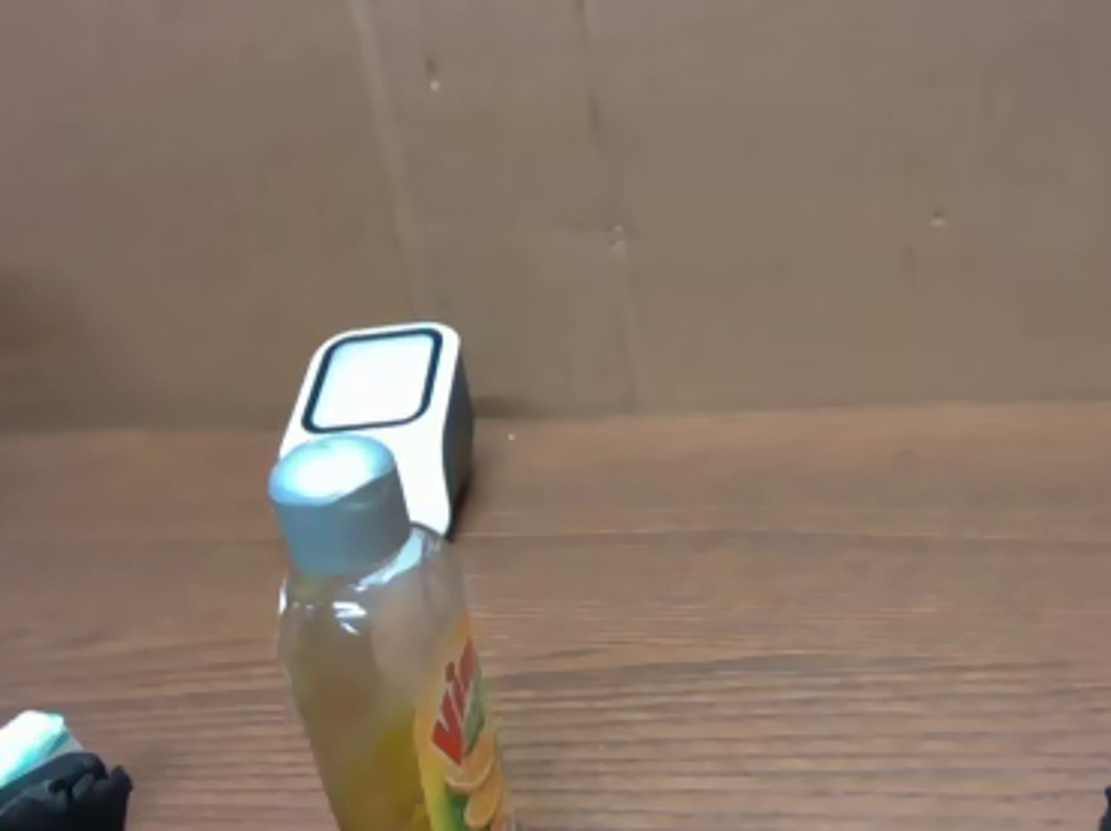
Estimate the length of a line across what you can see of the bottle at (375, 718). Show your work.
Real size ≈ 4.5 cm
Endpoints: (307, 737), (481, 690)
Size in pixels = √((481 - 307)² + (737 - 690)²) = 180 px
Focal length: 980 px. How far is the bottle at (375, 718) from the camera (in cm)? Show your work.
Depth = focal length × real size / size in pixels = 980 × 4.5 / 180 = 24.5 cm
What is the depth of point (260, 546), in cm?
55.2
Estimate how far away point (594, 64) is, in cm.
56.9
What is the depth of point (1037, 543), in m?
0.454
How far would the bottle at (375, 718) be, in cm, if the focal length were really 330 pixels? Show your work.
Depth = focal length × real size / size in pixels = 330 × 4.5 / 180 = 8.2 cm
